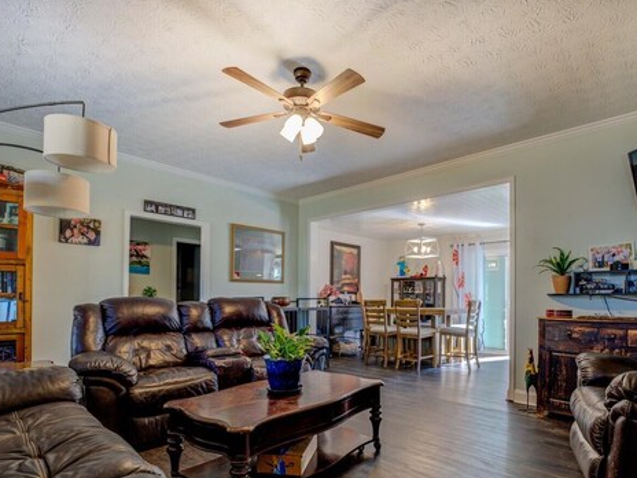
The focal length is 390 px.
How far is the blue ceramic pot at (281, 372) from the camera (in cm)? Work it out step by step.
Endpoints: (263, 360), (303, 360)
Actual size: about 23.1 cm
Apparent size = 303 - 263 = 40 px
Distance = focal length * actual size / apparent size = 390 * 23.1 / 40 = 225.2 cm
